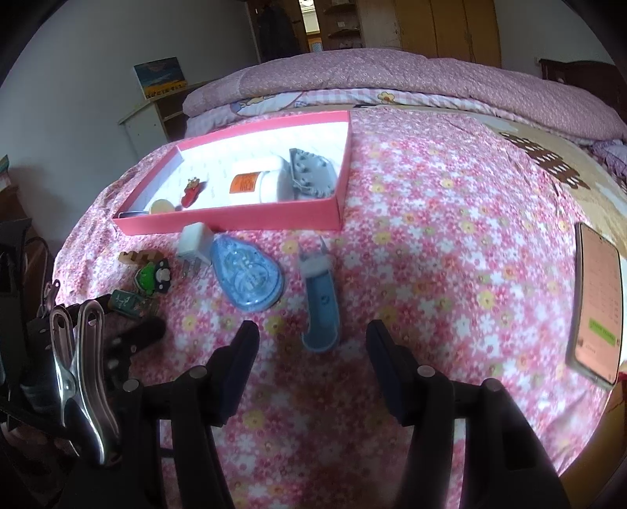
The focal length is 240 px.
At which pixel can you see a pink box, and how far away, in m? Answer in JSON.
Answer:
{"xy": [235, 221], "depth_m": 0.191}

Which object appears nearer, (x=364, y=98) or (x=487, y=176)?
(x=487, y=176)

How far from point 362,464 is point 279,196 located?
0.181m

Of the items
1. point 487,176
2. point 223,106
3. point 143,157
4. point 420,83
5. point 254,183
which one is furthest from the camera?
point 143,157

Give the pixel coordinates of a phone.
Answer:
[598, 305]

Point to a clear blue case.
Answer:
(247,274)

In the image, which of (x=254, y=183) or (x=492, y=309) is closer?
(x=492, y=309)

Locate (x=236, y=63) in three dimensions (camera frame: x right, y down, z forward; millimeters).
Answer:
(-913, -2371, 2023)

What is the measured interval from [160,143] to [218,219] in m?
1.469

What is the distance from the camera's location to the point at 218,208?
17.7cm

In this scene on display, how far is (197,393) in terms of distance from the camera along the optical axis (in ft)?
0.206

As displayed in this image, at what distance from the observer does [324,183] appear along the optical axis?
0.206 meters

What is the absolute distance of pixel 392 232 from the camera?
0.563 feet

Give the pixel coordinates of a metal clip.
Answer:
[82, 376]

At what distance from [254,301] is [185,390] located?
0.091 m

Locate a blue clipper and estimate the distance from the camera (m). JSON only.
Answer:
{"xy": [319, 298], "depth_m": 0.141}

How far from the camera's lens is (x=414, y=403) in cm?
6.2

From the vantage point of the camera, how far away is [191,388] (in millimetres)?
64

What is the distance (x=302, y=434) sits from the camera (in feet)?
0.347

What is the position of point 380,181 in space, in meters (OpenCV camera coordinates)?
(0.062, -0.076, 0.211)

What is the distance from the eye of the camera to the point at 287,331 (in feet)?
0.472

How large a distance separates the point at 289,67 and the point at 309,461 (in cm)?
90.8
